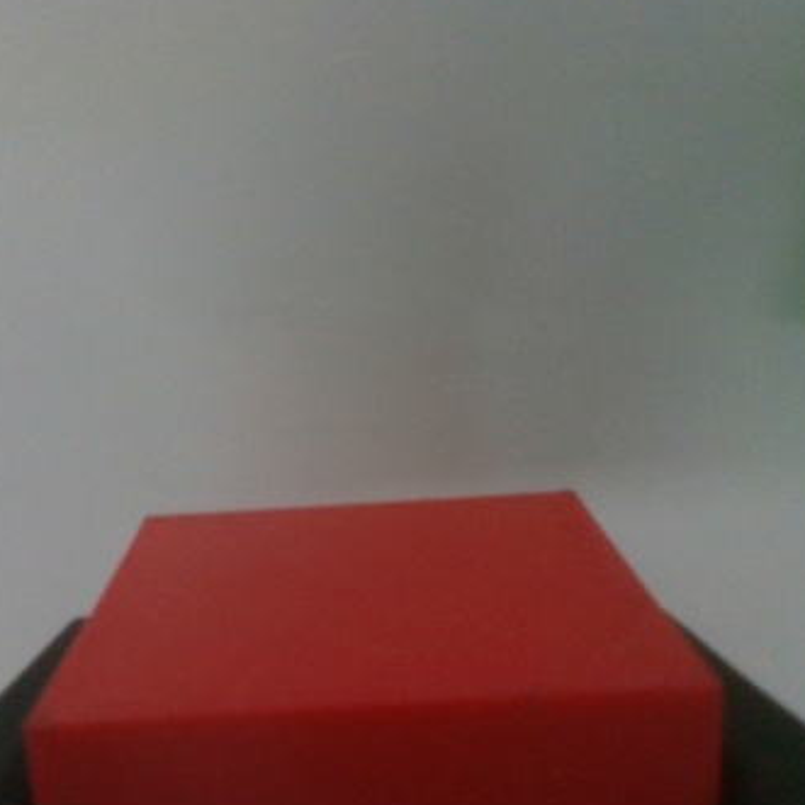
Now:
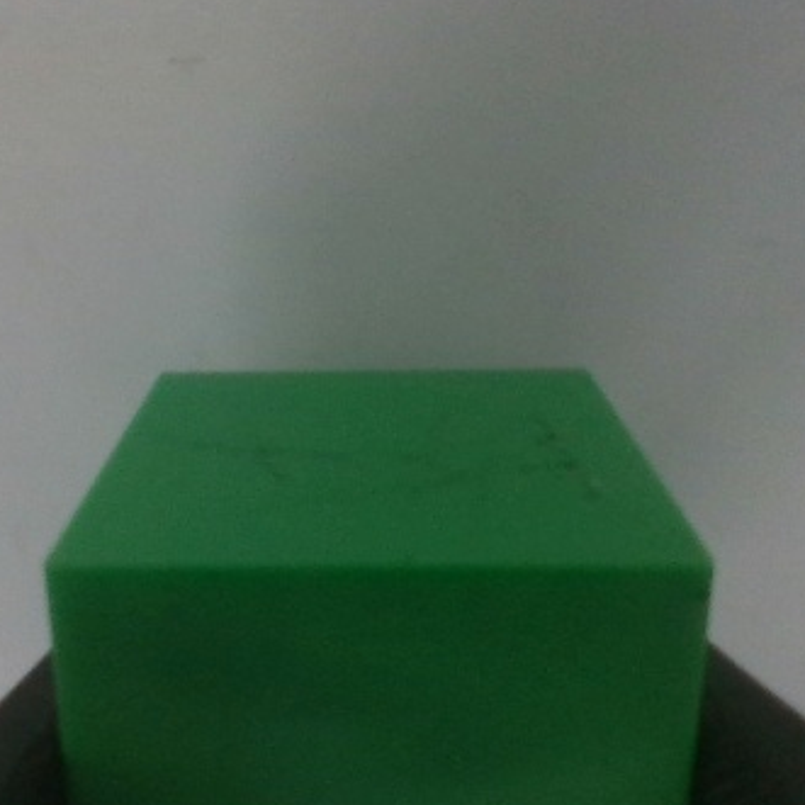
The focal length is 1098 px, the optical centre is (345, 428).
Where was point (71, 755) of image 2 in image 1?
on the gripper
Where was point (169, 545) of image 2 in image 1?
moved
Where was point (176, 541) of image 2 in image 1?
moved
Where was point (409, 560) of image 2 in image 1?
moved
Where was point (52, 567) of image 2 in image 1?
moved
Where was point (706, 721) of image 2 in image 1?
on the gripper
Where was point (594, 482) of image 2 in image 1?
moved
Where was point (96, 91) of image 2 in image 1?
out of view
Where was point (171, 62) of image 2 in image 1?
out of view
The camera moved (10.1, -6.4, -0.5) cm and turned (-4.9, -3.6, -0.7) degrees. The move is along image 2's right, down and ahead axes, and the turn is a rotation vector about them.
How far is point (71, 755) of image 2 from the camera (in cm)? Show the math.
Same point in image 1: it moves with the camera, so can't triangulate
Depth ≈ 9.1 cm
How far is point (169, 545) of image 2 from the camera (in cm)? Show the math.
Same point in image 1: it moved, so can't triangulate
Depth ≈ 9.2 cm
